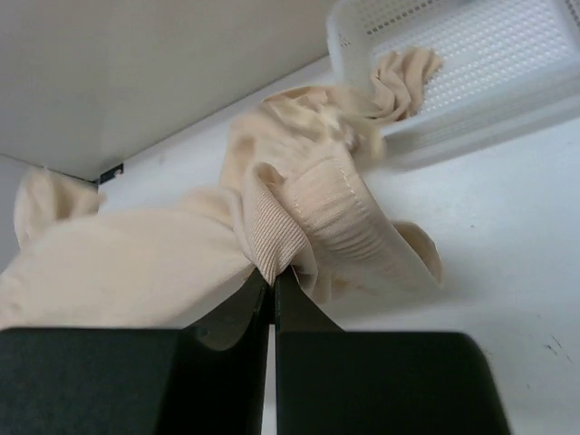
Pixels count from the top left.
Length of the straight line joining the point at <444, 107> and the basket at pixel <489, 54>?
6.9 inches.
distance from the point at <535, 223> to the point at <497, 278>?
3.5 inches.
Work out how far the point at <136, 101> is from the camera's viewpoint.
29.6 inches.
